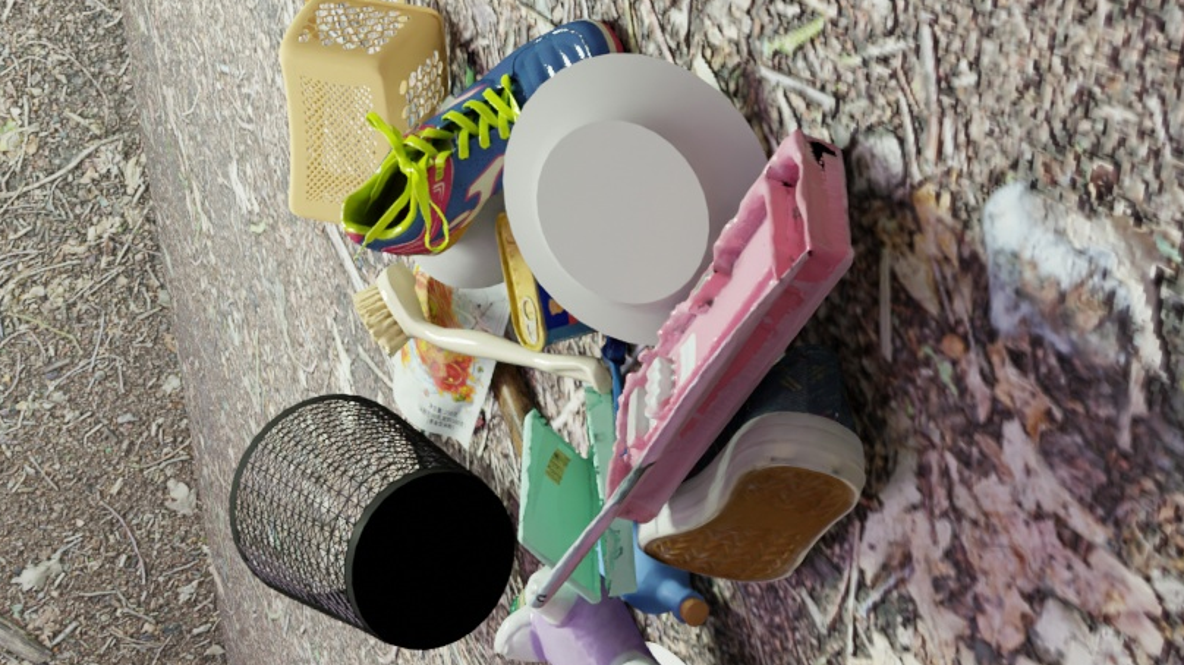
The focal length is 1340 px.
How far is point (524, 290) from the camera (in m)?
0.92
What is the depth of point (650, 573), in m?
0.90
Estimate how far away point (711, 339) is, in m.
0.65
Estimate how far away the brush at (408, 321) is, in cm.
102.1
